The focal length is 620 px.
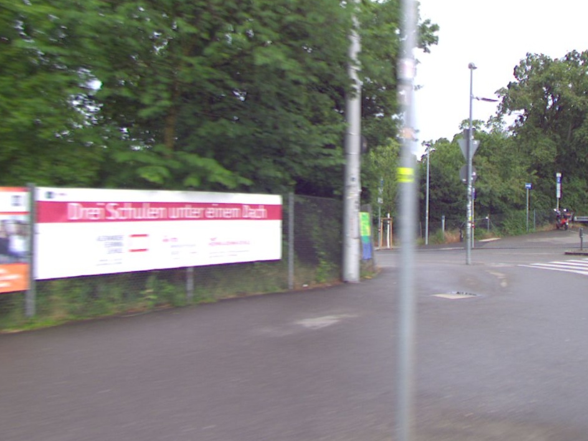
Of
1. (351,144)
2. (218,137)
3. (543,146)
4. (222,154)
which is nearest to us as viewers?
(218,137)

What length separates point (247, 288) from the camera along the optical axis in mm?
9794

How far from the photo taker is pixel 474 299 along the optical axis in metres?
9.42

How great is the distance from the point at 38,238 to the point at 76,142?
2246 mm

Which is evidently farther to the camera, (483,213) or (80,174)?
(483,213)

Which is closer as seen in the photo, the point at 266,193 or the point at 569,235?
the point at 266,193

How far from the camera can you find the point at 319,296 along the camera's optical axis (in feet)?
30.5

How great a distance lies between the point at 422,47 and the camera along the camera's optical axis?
3.10m

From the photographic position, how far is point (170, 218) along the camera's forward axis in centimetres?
845

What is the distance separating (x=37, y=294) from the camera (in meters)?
7.26

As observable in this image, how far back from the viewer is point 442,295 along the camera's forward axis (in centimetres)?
1005

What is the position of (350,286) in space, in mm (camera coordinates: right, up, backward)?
(990, -1103, -10674)

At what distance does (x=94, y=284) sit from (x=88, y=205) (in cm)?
107

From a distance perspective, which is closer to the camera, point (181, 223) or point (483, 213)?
point (181, 223)

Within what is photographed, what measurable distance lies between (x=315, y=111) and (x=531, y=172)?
31.4m

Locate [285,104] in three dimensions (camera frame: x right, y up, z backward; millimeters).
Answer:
(-157, 2296, -12668)

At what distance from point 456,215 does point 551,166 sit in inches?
391

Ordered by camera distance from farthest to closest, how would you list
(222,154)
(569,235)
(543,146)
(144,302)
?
(543,146), (569,235), (222,154), (144,302)

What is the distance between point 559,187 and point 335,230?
32377mm

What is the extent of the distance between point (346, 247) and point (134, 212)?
15.5 feet

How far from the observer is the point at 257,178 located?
11323 mm

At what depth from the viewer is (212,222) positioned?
9.02m

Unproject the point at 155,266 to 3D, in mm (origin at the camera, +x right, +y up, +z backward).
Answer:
(-1813, -576, -8330)
